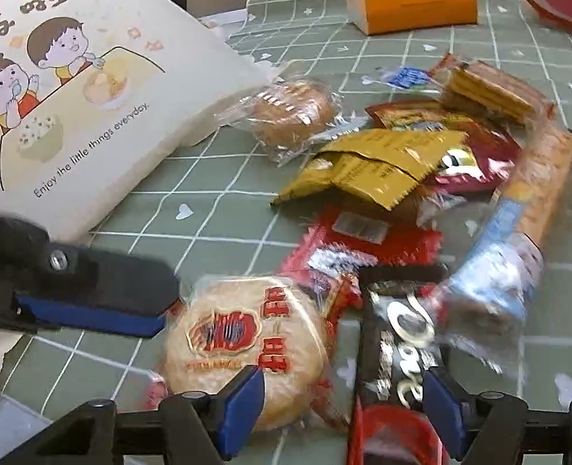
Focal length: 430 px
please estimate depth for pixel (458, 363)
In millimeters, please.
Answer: Somewhere near 178 mm.
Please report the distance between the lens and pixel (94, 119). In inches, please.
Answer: Roughly 12.6 in.
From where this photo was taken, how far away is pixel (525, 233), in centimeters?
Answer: Estimated at 18.1 cm.
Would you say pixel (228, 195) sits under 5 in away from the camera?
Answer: no
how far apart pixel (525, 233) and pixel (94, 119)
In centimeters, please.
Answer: Straight line: 31.7 cm.
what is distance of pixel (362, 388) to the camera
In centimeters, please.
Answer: It's roughly 17.1 cm from the lens.
